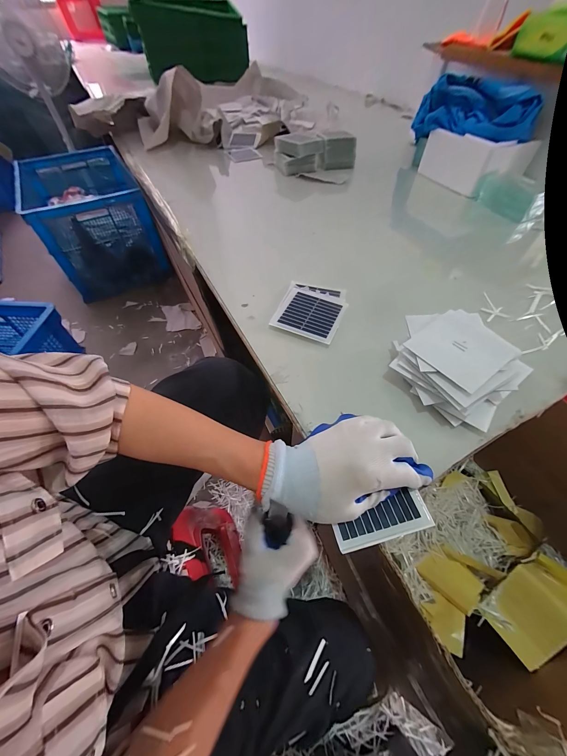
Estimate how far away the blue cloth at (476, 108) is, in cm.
66.4
